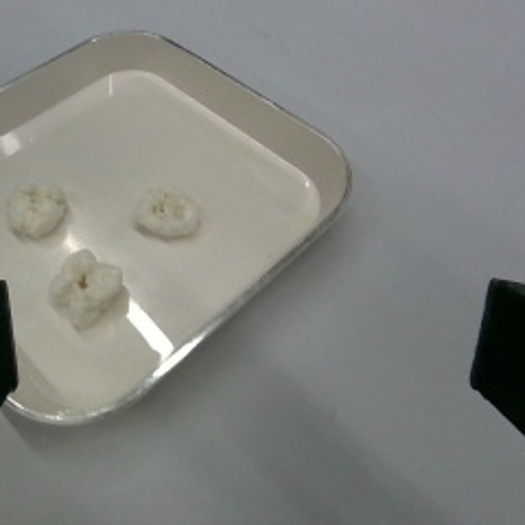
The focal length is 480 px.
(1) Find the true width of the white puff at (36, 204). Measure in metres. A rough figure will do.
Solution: The real width of the white puff at (36, 204) is roughly 0.02 metres.
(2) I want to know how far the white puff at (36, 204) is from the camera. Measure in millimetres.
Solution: The range from the camera to the white puff at (36, 204) is 182 millimetres.
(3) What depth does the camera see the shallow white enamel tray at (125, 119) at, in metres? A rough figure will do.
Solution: Along the camera's viewing axis, the shallow white enamel tray at (125, 119) is 0.22 metres out.
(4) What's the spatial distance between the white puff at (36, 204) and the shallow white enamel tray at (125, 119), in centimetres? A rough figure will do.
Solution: The shallow white enamel tray at (125, 119) lies at a distance from the white puff at (36, 204) of about 7 centimetres.
